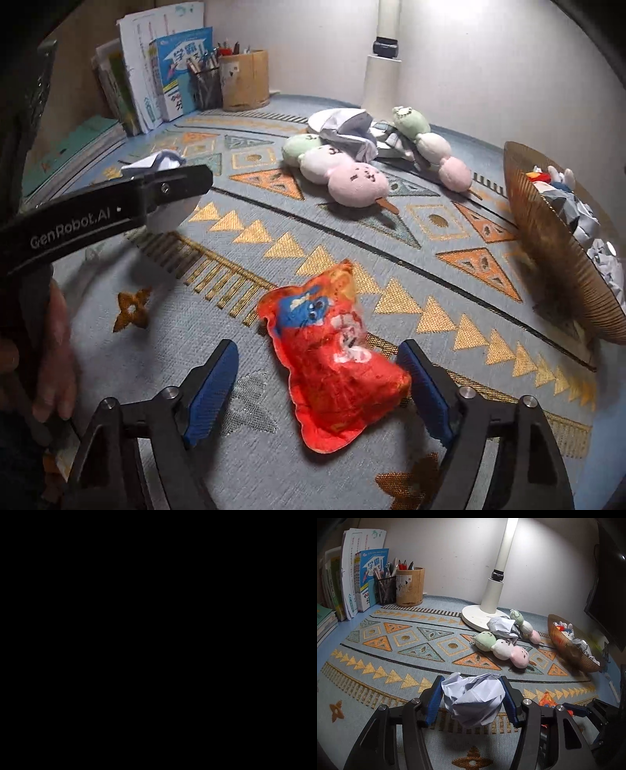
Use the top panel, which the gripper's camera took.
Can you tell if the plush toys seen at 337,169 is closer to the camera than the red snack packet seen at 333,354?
No
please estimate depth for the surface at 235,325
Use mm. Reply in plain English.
From the viewpoint of this photo, the surface at 235,325 is 128 millimetres away.
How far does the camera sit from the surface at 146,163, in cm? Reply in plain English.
The distance from the camera to the surface at 146,163 is 9.8 centimetres.
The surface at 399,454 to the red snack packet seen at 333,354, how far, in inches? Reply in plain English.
The surface at 399,454 and the red snack packet seen at 333,354 sit about 2.6 inches from each other.
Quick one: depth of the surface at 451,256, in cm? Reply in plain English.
From the viewpoint of this photo, the surface at 451,256 is 16.2 centimetres away.
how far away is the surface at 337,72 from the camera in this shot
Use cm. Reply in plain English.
The estimated depth of the surface at 337,72 from the camera is 30.0 centimetres.
